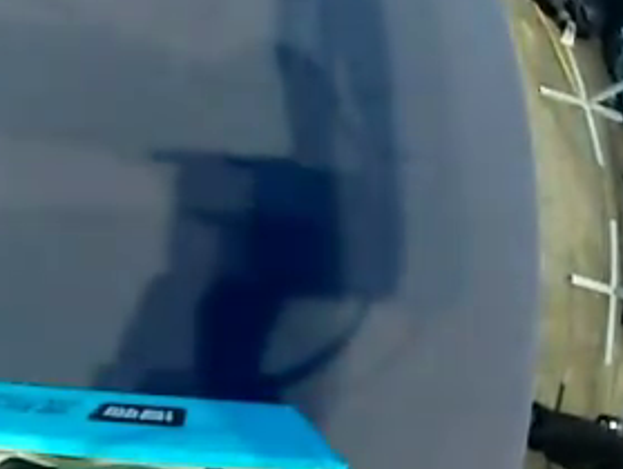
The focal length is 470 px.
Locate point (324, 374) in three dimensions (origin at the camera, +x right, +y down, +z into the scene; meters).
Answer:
(0.012, 0.106, 0.354)

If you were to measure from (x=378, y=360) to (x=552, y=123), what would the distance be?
1393 mm

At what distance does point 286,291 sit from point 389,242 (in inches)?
3.74

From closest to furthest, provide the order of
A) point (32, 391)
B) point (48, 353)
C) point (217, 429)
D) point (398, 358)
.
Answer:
1. point (217, 429)
2. point (32, 391)
3. point (48, 353)
4. point (398, 358)

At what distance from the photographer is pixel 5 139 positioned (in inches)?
13.09

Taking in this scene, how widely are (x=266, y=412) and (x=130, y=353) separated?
11.2 centimetres

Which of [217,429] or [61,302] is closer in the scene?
[217,429]

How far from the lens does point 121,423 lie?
22.9 cm

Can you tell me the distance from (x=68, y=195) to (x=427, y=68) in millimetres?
339

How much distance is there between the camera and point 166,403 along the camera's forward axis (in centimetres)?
29.6

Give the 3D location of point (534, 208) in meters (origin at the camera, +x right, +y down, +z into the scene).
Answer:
(0.220, -0.036, 0.428)

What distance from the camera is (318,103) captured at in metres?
0.39

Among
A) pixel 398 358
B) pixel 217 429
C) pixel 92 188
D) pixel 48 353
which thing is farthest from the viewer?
pixel 398 358

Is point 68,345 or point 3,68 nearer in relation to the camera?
point 68,345

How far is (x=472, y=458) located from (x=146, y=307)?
31.0 cm

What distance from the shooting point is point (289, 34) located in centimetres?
40.1

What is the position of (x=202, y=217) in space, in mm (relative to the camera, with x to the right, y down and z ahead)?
(-82, -14, 355)

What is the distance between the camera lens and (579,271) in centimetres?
135.1

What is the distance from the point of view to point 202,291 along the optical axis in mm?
345

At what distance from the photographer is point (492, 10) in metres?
0.47

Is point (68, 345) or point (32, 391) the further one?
point (68, 345)

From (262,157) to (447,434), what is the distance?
0.902 feet

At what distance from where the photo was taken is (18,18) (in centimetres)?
35.4
